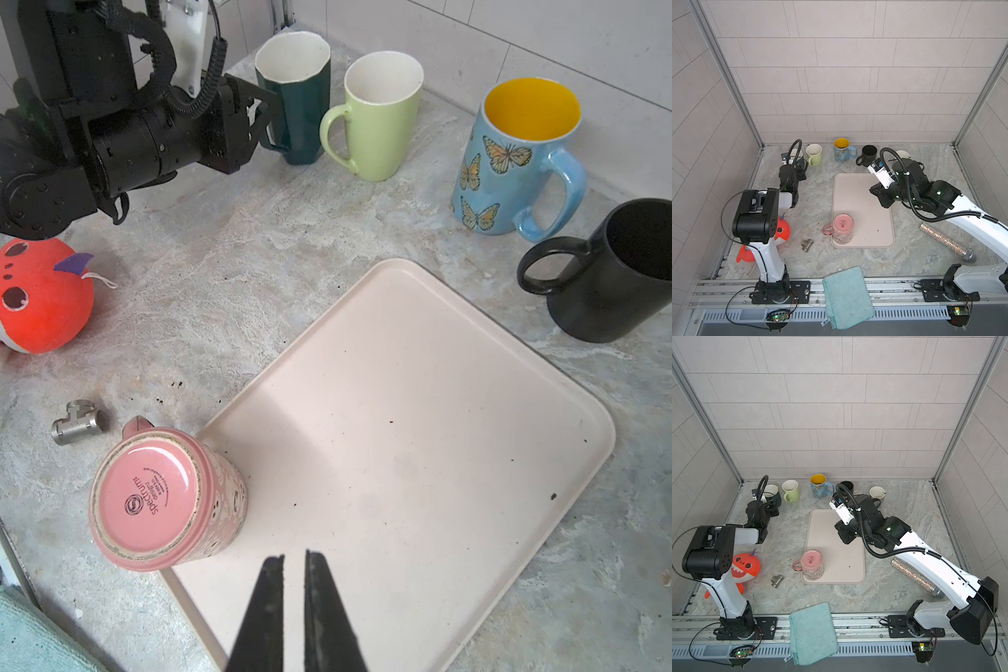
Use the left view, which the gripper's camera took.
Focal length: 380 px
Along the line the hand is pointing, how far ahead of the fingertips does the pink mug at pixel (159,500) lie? 125 mm
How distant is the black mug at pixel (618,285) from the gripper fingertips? 360 mm
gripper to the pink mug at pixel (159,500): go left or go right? Left
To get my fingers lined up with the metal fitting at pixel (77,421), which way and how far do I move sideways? Left 212 mm
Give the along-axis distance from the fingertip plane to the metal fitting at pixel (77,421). 255 mm
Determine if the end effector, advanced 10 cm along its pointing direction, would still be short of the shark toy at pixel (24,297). Yes
